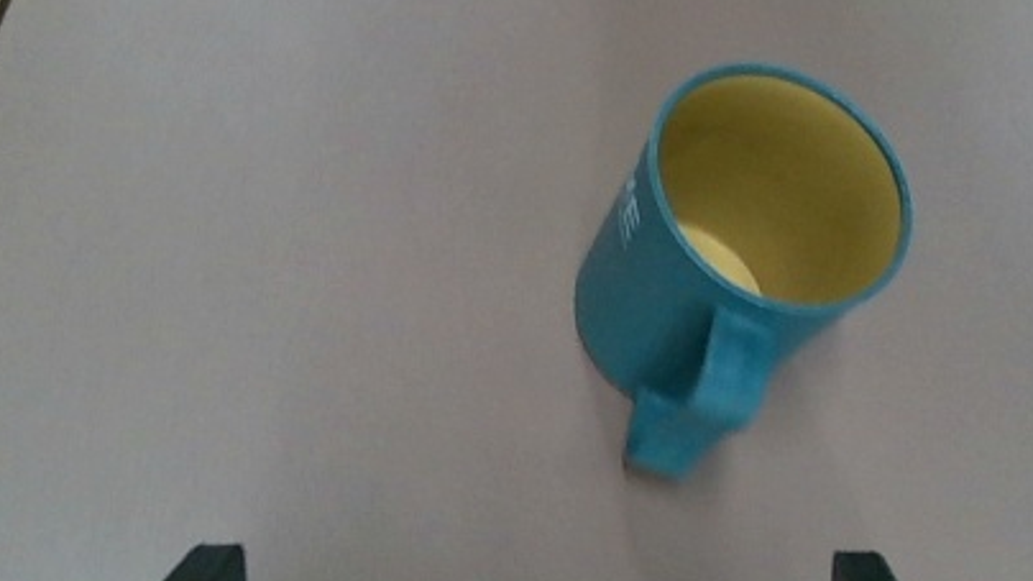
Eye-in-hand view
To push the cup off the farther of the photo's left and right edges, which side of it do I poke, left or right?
right
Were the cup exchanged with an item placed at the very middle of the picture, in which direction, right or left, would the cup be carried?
left
